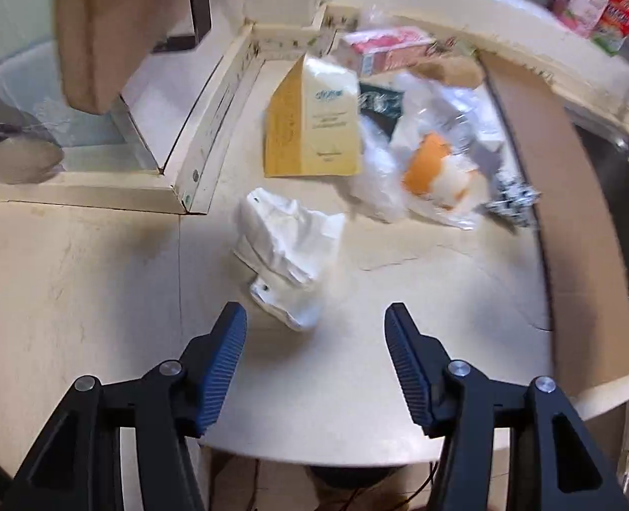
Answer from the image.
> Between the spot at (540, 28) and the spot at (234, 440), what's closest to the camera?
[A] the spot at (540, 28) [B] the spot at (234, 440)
B
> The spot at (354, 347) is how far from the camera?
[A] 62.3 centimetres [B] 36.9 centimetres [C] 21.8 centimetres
C
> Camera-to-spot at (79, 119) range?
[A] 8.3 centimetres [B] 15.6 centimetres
B
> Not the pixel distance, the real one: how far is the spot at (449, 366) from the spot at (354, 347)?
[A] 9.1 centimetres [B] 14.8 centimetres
B
